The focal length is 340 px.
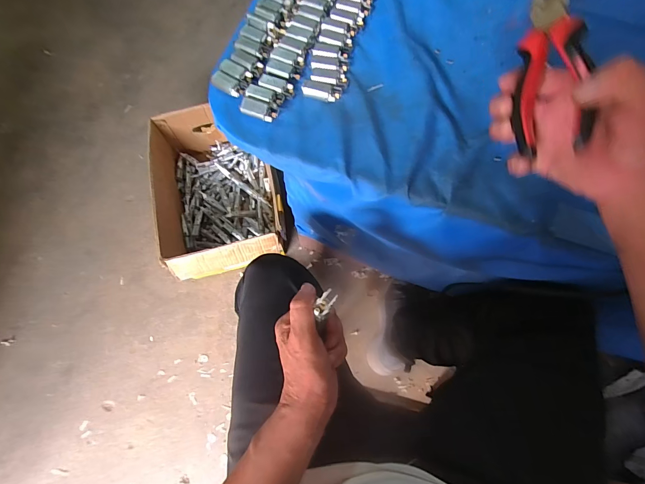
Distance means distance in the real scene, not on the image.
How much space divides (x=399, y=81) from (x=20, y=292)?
1.165m

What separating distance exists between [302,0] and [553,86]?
0.347 meters

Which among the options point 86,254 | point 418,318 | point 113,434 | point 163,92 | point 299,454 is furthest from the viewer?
point 163,92

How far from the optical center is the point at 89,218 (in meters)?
1.040

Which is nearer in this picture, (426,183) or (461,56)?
(426,183)

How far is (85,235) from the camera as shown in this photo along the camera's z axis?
1.029m

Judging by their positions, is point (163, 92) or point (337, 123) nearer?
point (337, 123)

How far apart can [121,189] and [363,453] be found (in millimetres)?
1033

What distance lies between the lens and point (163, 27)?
1241 mm

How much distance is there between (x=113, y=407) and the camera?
87.8 centimetres

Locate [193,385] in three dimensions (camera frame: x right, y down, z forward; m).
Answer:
(-0.341, 0.382, 0.894)

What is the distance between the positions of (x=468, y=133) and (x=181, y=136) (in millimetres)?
869

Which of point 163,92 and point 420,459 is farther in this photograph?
point 163,92

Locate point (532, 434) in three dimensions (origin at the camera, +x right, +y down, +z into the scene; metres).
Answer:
(0.266, 0.243, 0.427)

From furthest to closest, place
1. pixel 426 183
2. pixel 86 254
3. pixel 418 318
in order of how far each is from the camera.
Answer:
pixel 86 254
pixel 418 318
pixel 426 183

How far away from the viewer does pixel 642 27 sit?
45.5 centimetres

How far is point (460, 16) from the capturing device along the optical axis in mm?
462

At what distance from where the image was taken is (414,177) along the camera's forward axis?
384 mm

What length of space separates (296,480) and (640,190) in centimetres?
36.0

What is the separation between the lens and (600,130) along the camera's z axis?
25.8cm

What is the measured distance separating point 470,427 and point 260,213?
75.2 centimetres

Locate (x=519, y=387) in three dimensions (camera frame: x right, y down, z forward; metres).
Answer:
(0.269, 0.199, 0.460)

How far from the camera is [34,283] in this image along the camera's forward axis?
976mm
